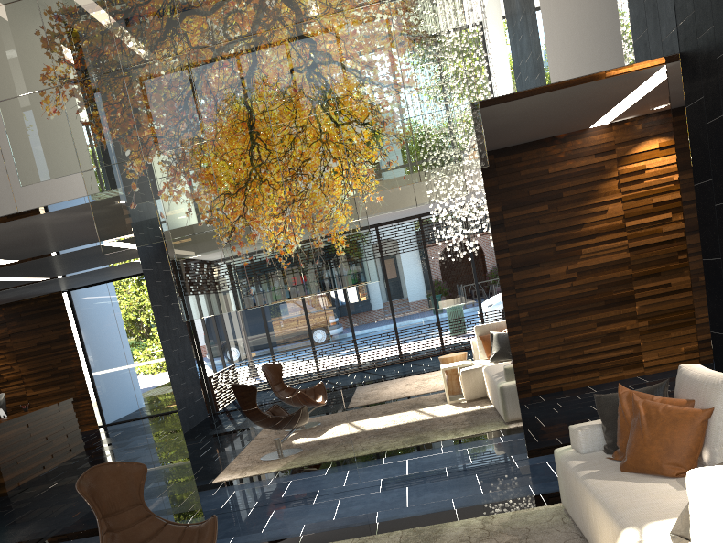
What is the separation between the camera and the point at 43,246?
29.4 ft

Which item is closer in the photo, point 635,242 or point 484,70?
point 484,70

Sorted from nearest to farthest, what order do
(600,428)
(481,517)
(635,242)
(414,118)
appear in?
(600,428) < (481,517) < (414,118) < (635,242)

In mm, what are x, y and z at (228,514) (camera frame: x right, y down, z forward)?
(-1140, 2042, 6469)

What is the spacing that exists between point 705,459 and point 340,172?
2.96 m

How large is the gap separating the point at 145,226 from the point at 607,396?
327 centimetres

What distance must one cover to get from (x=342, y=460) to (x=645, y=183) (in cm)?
494

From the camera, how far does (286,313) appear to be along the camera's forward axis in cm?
651

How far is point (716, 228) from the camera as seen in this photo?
6.02 m

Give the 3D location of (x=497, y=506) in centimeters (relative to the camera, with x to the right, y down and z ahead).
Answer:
(94, 158, 523)

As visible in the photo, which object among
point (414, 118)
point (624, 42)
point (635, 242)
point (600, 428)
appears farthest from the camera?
point (635, 242)

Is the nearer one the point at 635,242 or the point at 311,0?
the point at 311,0

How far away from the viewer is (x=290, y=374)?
256 inches

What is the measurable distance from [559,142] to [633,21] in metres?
2.95

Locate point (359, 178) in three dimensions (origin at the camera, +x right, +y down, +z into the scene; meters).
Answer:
(-0.02, -0.60, 5.57)

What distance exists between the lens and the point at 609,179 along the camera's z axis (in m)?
9.28

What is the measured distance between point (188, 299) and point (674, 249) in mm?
5925

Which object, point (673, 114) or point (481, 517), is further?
point (673, 114)

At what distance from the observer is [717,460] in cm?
373

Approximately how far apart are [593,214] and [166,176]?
534cm

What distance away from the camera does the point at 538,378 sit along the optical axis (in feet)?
30.4

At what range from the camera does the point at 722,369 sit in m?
6.17

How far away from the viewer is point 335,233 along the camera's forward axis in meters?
5.57
